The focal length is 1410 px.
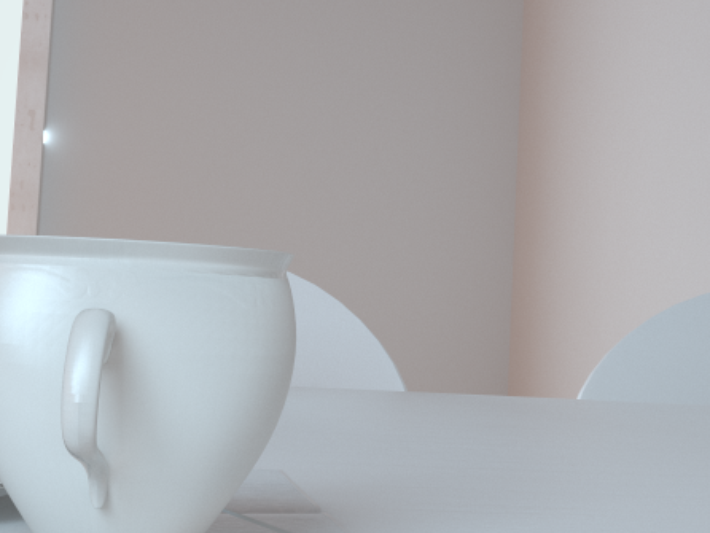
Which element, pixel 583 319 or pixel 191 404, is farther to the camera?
pixel 583 319

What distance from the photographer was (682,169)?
2410 millimetres

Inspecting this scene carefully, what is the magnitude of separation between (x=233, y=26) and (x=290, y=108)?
24cm

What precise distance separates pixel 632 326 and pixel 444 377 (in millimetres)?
814

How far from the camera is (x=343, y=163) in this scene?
3311 mm

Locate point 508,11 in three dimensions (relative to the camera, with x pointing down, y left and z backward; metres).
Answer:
(-0.62, -0.37, -3.39)

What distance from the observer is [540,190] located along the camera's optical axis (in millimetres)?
3191

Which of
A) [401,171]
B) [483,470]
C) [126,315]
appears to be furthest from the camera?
[401,171]

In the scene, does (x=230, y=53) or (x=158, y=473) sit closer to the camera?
(x=158, y=473)

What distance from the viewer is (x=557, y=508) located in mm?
451

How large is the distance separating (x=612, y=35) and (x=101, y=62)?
1178 millimetres

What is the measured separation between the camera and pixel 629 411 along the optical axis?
957mm

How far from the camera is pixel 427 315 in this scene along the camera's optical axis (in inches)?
131

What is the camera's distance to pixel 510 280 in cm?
338

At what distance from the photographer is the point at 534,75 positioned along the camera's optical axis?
3282 mm

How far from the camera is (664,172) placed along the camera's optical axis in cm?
249

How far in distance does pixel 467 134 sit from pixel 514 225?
24 cm

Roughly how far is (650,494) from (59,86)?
2.85m

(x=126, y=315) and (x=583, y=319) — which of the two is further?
(x=583, y=319)

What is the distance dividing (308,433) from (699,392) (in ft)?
2.01

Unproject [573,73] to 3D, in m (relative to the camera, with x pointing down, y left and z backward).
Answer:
(-0.41, -0.46, -3.00)

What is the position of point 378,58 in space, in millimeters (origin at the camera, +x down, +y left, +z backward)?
(-496, -55, -3332)

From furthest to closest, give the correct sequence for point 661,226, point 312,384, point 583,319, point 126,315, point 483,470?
point 583,319, point 661,226, point 312,384, point 483,470, point 126,315
